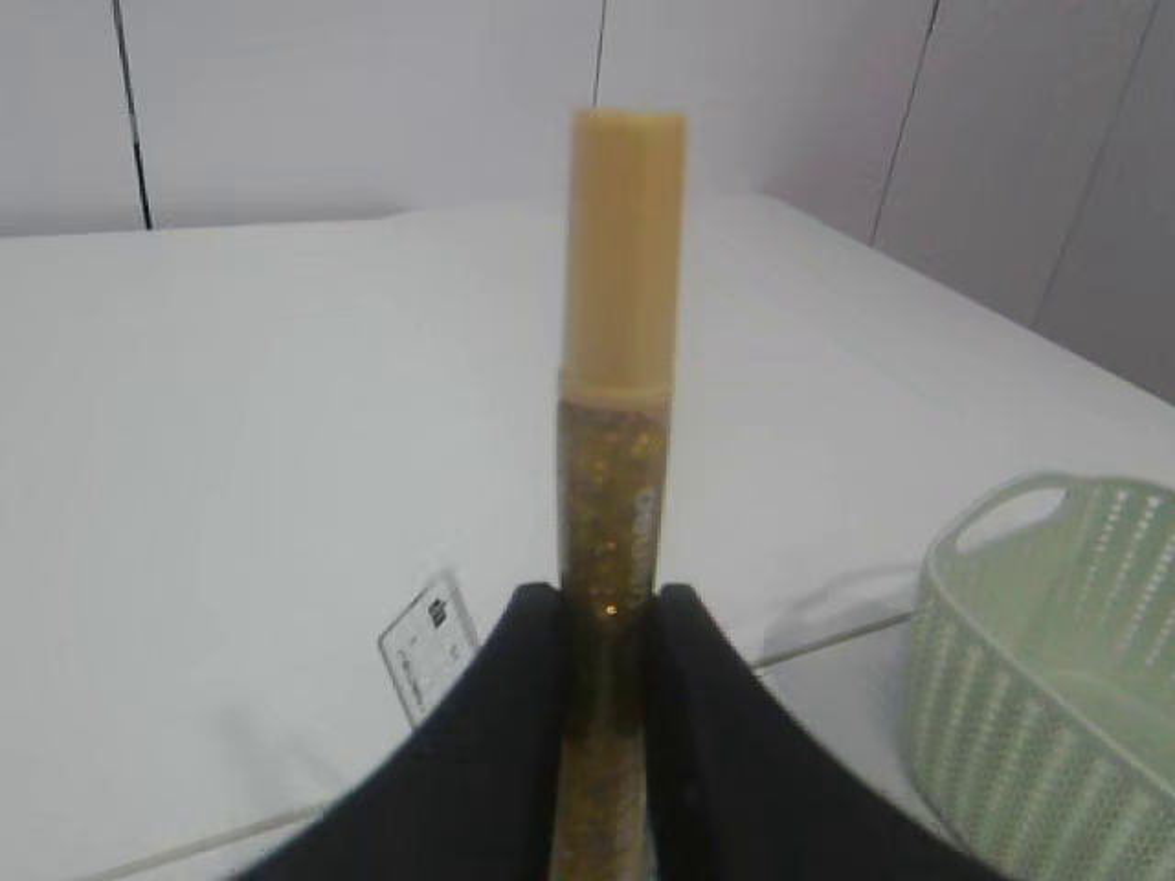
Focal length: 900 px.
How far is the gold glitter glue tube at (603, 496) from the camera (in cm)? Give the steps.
True size ≈ 1.3 cm
Edge pixels: (559, 494), (664, 499)
Size in pixels = √((664 − 559)² + (499 − 494)²) = 105 px
Depth = focal length × true size ÷ size in pixels = 900 × 1.3 ÷ 105 = 11.1 cm
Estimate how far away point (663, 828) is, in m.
0.102
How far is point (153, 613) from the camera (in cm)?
37.6
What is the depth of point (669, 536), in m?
0.453
